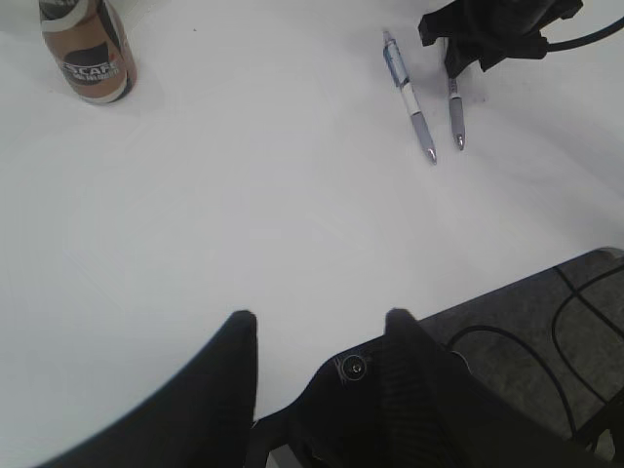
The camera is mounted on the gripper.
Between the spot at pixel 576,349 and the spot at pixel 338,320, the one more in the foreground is the spot at pixel 338,320.
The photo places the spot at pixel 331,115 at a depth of 465 millimetres.
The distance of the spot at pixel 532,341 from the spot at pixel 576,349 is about 136 millimetres.
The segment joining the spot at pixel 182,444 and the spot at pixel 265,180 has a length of 378 millimetres.
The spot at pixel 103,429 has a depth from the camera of 363 millimetres.
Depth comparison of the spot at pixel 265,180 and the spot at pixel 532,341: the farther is the spot at pixel 532,341.
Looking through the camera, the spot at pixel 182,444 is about 66 millimetres away.
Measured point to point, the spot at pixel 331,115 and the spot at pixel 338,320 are 194 millimetres apart.
